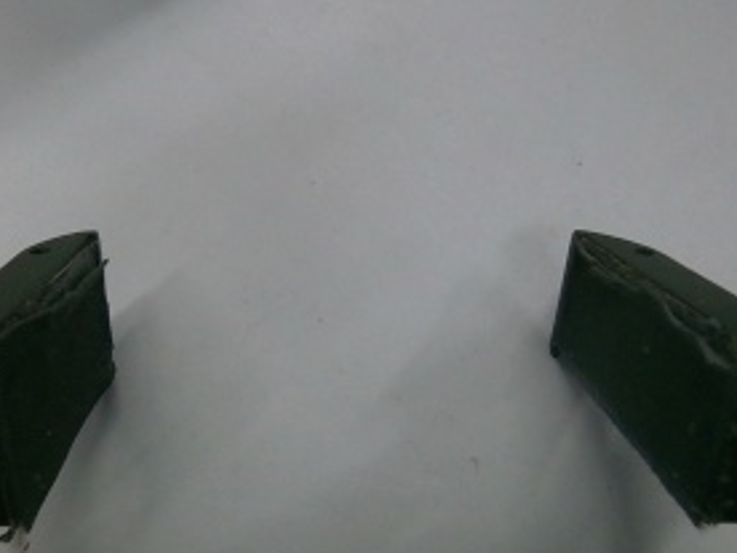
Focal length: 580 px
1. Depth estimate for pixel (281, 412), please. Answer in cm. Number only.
10
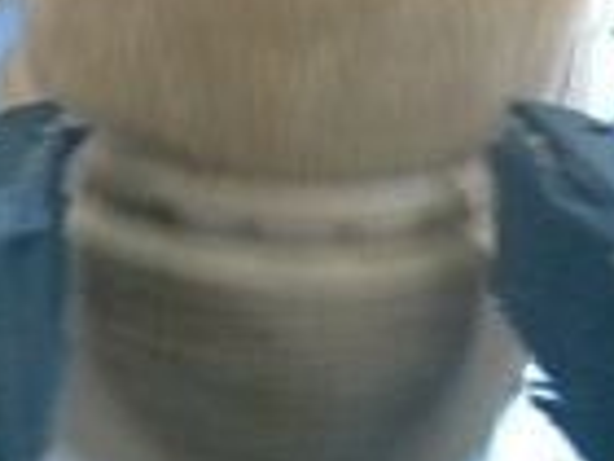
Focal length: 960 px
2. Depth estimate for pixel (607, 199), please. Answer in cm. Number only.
9
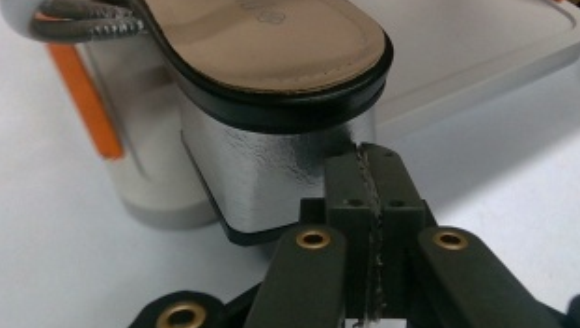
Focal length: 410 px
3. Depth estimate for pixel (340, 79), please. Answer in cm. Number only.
8
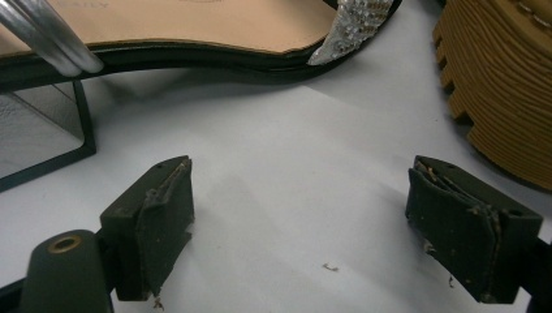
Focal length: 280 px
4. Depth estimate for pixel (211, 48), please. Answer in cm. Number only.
11
